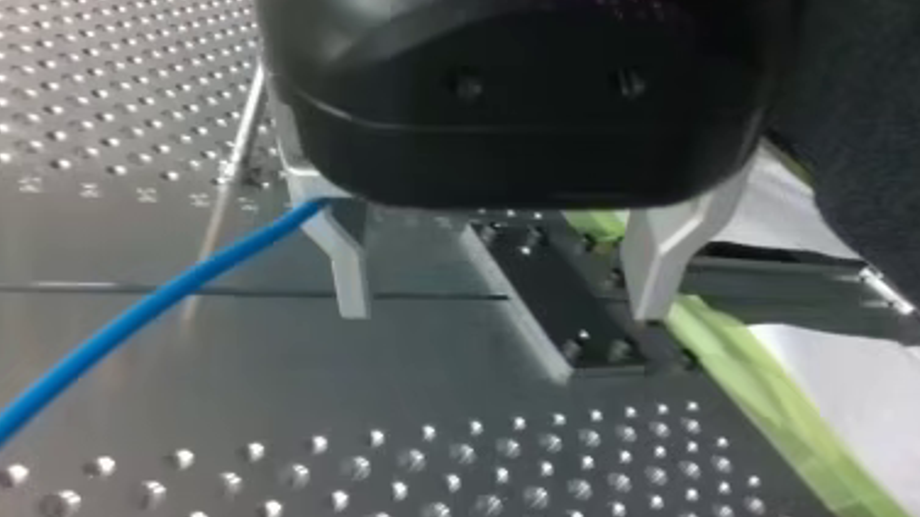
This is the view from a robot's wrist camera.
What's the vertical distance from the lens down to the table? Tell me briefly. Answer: The lens's height over the table is 17.2 cm.
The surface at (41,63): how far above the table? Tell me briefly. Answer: Relative to the table, the height of the surface at (41,63) is 0.0 cm.
